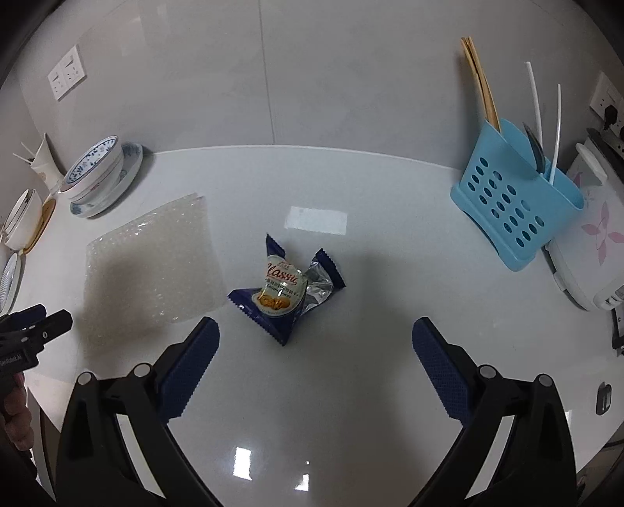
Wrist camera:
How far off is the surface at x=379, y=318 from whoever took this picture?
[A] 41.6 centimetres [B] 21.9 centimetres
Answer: [B]
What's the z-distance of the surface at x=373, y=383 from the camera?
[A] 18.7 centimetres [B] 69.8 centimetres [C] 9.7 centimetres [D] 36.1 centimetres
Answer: [A]
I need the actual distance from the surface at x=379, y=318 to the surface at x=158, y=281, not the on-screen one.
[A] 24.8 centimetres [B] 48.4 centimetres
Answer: [A]
